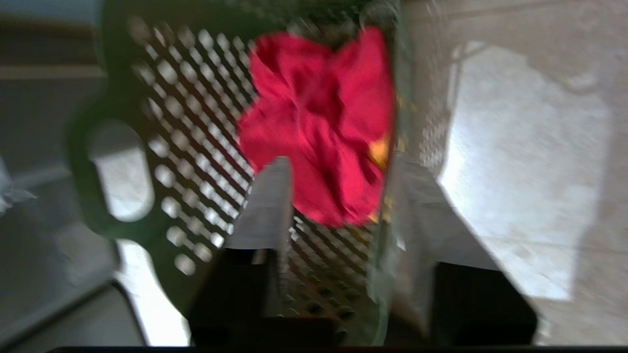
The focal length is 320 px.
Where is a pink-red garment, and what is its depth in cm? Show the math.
Position in the image: (319, 133)
Opposite edges: (302, 213), (326, 47)
Apparent size = sqrt((326 - 302)^2 + (213 - 47)^2) = 168 px
Real size ≈ 19.7 cm
Distance from the camera = focal length * real size / apparent size = 320 * 19.7 / 168 = 37.5 cm
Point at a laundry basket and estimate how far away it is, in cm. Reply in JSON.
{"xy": [175, 43], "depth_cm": 35.2}
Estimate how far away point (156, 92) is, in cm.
35.6
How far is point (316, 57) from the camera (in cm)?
36.8
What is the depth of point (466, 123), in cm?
46.8
